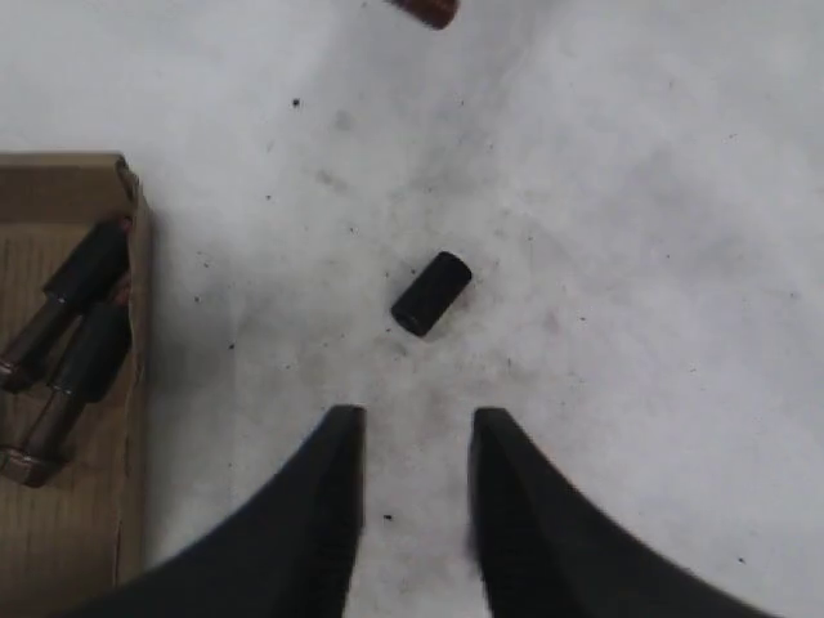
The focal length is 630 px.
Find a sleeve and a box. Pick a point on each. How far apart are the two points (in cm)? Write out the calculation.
Sleeve: at (431, 294), depth ~ 22.9 cm
Box: at (137, 388), depth ~ 20.9 cm
Offset in the image plane ~ 10.1 cm
Depth offset = 22.9 - 20.9 = 2.0 cm
Total distance = sqrt(offset in the image plane**2 + depth offset**2) = sqrt(10.1**2 + 2.0**2) = 10.3 cm
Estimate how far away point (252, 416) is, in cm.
22.3
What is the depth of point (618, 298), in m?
0.259
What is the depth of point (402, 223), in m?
0.255
